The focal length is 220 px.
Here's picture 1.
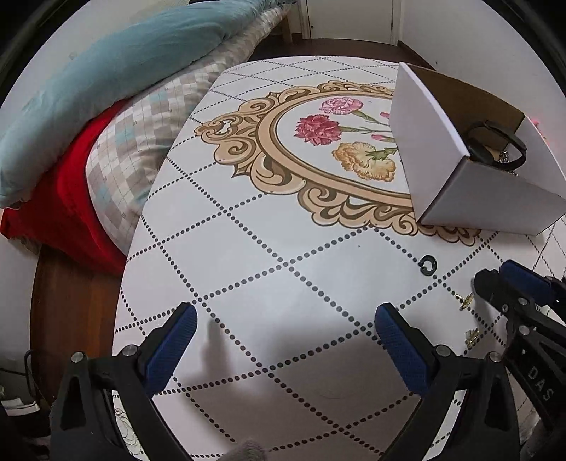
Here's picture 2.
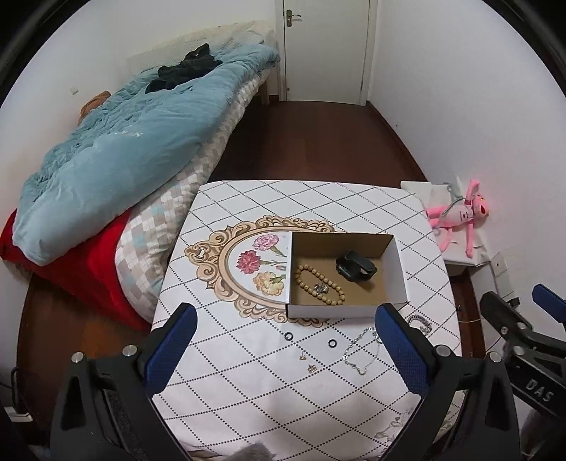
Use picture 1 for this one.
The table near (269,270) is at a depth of 13.8 centimeters.
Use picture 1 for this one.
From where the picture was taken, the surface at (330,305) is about 12.4 centimeters away.
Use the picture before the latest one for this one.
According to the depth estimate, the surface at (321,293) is 12.8 centimeters from the camera.
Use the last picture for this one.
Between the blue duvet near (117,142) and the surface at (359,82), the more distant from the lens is the surface at (359,82).
